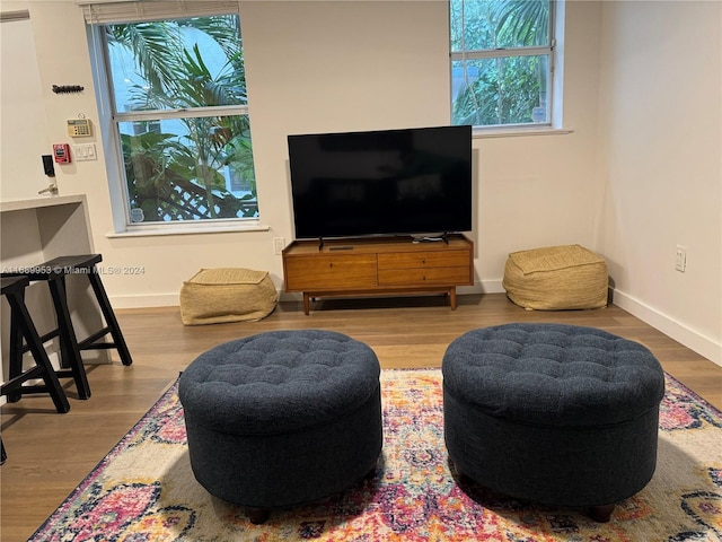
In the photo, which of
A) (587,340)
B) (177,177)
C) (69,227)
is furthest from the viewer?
(177,177)

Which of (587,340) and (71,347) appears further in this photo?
(71,347)

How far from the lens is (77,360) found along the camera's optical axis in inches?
91.8

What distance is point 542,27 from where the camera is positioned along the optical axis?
374 centimetres

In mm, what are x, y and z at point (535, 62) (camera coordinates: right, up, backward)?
(1318, 1574, -3791)

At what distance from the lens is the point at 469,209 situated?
139 inches

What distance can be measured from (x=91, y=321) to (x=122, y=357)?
0.91 feet

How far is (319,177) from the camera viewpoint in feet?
11.6

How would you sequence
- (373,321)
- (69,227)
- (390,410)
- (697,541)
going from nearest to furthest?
(697,541)
(390,410)
(69,227)
(373,321)

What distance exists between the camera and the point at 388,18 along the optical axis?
356cm

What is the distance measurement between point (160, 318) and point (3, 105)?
83.1 inches

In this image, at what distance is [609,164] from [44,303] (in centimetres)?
362

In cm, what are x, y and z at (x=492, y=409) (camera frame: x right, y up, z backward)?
(35, -37, -133)

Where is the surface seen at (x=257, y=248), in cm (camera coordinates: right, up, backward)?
(-81, 17, -394)

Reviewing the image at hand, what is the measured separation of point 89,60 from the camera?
3.70 m

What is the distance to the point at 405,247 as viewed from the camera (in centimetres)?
347

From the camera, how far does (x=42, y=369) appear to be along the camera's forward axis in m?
2.19

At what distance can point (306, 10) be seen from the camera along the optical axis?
3.58 metres

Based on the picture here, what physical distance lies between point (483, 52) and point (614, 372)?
3.07m

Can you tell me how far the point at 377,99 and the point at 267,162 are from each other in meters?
0.94

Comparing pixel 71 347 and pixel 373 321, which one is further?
pixel 373 321

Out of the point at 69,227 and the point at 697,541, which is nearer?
the point at 697,541

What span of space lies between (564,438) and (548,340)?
38 cm
